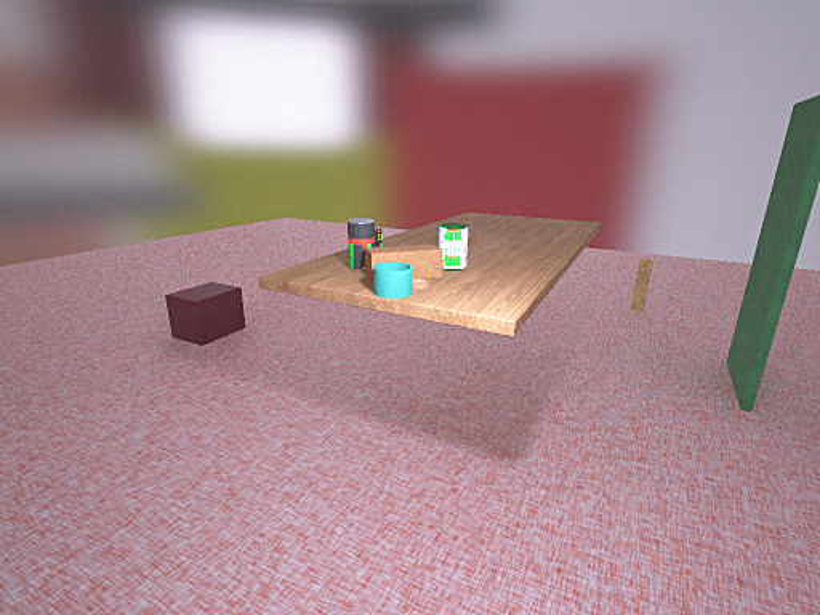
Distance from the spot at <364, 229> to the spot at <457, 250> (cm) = 23.3cm
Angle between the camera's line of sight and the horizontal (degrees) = 19 degrees
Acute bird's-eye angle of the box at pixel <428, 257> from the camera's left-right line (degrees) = 18 degrees
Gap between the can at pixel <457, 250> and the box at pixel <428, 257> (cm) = 2.4cm
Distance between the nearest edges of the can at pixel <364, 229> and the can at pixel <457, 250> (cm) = 16.1cm
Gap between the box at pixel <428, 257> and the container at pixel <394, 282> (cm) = 4.9cm
